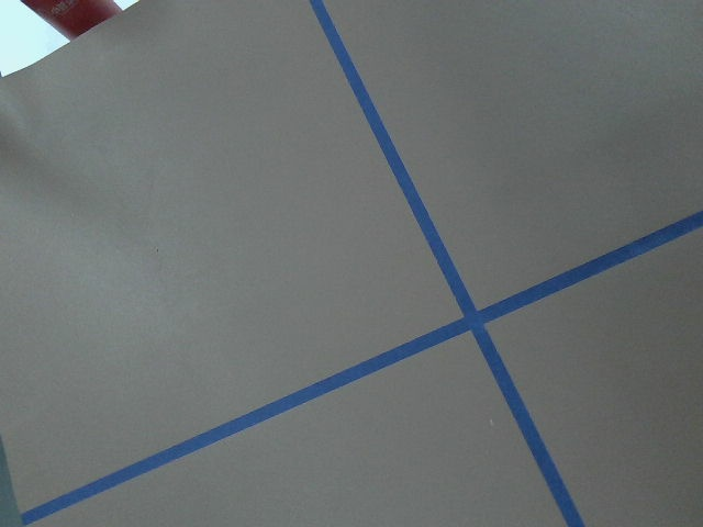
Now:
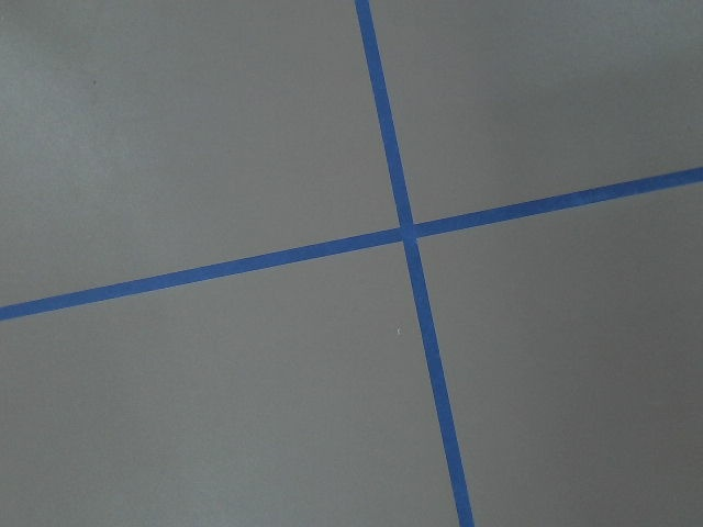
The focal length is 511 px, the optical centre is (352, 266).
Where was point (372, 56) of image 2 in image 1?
[398, 165]
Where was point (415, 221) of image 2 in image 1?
[478, 307]
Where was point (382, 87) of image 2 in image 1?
[414, 190]
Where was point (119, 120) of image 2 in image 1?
[184, 278]
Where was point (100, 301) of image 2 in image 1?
[196, 451]
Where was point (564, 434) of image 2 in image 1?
[699, 498]
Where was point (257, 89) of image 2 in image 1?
[300, 220]
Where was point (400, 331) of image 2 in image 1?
[492, 421]
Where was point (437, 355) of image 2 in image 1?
[537, 439]
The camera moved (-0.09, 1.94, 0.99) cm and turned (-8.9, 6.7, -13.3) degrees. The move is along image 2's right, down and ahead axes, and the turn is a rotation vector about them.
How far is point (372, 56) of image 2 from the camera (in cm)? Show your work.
Match in image 1: (398, 165)
Lens distortion: small
Without the rotation = (398, 165) rotated by (8.9, -6.7, 13.3) degrees = (371, 88)
Disparity in y = 88 - 56 = 32 px
Pixels from centre = 88 - 266 = -178 px
Depth = (focal length * move down - pixels from centre * move ahead) / disparity = (511 * 1.94 - (-178) * 0.99) / 32 = (991.34 - (-176.22)) / 32 = 1167.56 / 32 = 36.5 cm
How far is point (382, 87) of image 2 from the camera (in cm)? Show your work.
Match in image 1: (414, 190)
Lens distortion: small
Without the rotation = (414, 190) rotated by (8.9, -6.7, 13.3) degrees = (381, 118)
Disparity in y = 118 - 87 = 31 px
Pixels from centre = 118 - 266 = -148 px
Depth = (focal length * move down - pixels from centre * move ahead) / disparity = (511 * 1.94 - (-148) * 0.99) / 31 = (991.34 - (-146.52)) / 31 = 1137.86 / 31 = 36.7 cm
